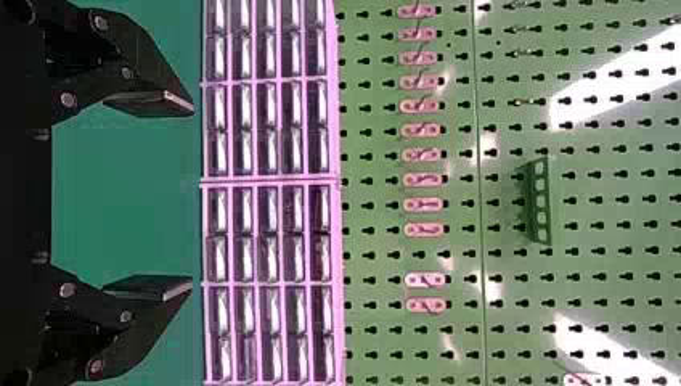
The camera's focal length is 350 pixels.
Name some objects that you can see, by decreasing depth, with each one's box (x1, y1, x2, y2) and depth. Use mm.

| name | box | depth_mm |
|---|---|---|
| green pegboard | [337, 0, 681, 384] | 674 |
| silver metal part | [241, 35, 252, 79] | 568 |
| silver metal part | [291, 32, 302, 76] | 565 |
| silver metal part | [241, 188, 252, 233] | 560 |
| silver metal part | [243, 288, 255, 335] | 555 |
| silver metal part | [215, 288, 230, 336] | 555 |
| silver metal part | [212, 236, 228, 281] | 554 |
| silver metal part | [241, 238, 254, 281] | 554 |
| silver metal part | [294, 187, 304, 232] | 554 |
| silver metal part | [292, 288, 307, 335] | 551 |
| pink plastic grid tray | [202, 0, 344, 384] | 550 |
| silver metal part | [267, 236, 278, 283] | 550 |
| silver metal part | [316, 235, 331, 281] | 548 |
| silver metal part | [292, 236, 305, 281] | 547 |
| silver metal part | [321, 288, 332, 333] | 545 |

